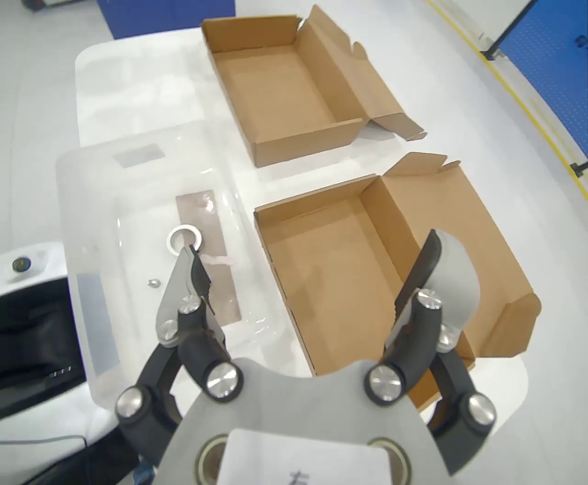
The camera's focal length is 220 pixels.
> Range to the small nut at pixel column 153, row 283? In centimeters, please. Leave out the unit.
30.6
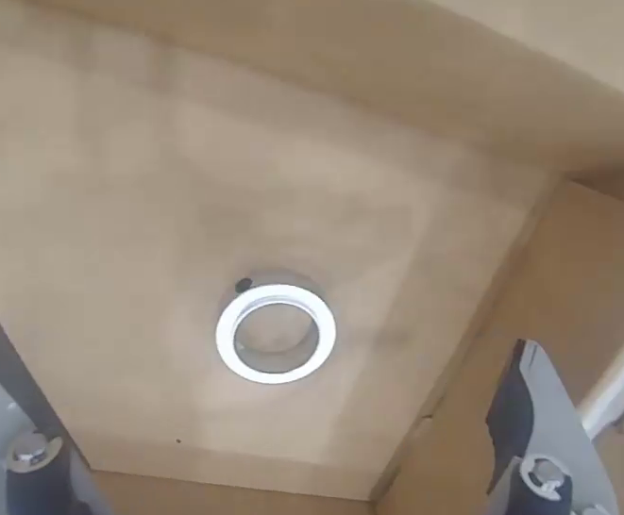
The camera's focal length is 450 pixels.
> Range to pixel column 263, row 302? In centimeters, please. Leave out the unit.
18.0
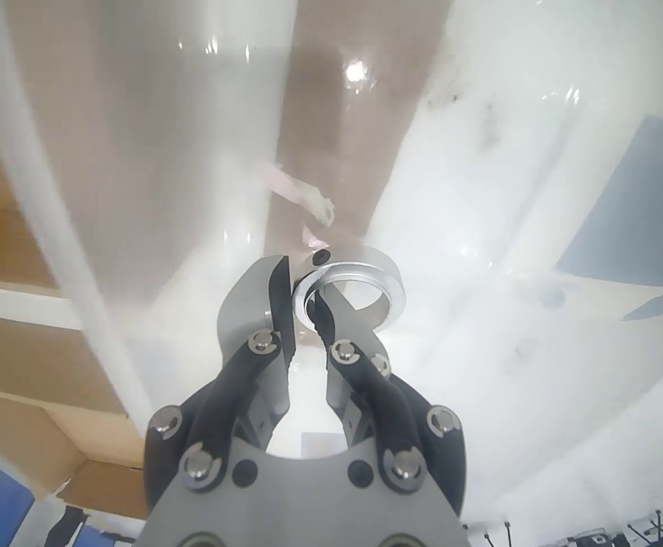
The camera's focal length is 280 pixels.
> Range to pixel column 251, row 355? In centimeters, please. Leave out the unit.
8.7
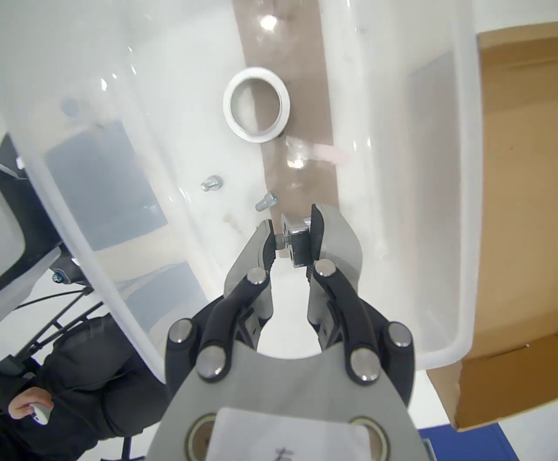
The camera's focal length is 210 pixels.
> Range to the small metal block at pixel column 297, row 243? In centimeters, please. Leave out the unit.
12.2
